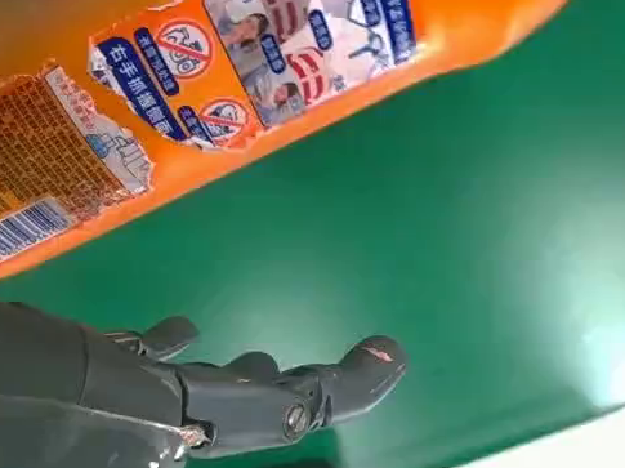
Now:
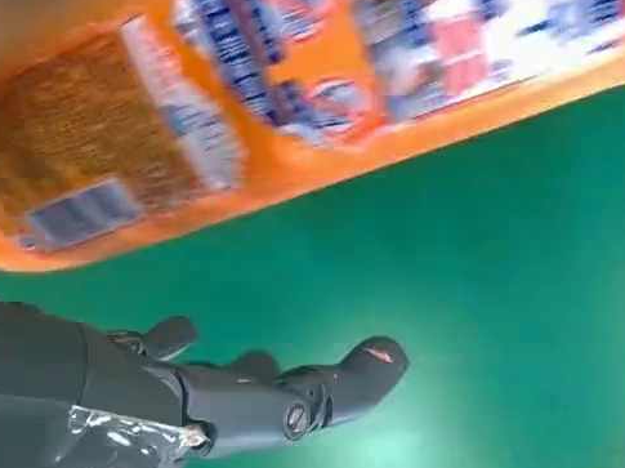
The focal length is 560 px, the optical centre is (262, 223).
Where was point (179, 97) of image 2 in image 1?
[98, 127]
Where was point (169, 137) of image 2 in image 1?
[93, 159]
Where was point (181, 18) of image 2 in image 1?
[95, 66]
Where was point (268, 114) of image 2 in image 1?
[171, 132]
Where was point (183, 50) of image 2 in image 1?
[98, 91]
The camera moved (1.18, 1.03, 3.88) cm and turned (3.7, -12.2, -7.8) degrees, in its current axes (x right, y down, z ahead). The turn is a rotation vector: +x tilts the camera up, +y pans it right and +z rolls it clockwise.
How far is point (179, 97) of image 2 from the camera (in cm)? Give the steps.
In image 1: (98, 127)
Lens distortion: small
With the camera's turn undone = (98, 127) rotated by (-3.7, 12.2, 7.8) degrees = (234, 154)
Shift in y = 154 − 97 = 57 px
Pixels from centre = 154 − 223 = -69 px
Depth = (focal length × move down − pixels from centre × move ahead) ÷ shift = (560 × 1.03 − (-69) × 3.88) ÷ 57 = (576.8 − (-267.72)) ÷ 57 = 844.52 ÷ 57 = 14.8 cm
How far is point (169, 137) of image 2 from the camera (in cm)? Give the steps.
In image 1: (93, 159)
Lens distortion: small
With the camera's turn undone = (93, 159) rotated by (-3.7, 12.2, 7.8) degrees = (225, 184)
Shift in x = 225 − 169 = 56 px
Pixels from centre = 225 − 262 = -37 px
Depth = (focal length × move right − pixels from centre × move ahead) ÷ shift = (560 × 1.18 − (-37) × 3.88) ÷ 56 = (660.8 − (-143.56)) ÷ 56 = 804.36 ÷ 56 = 14.4 cm
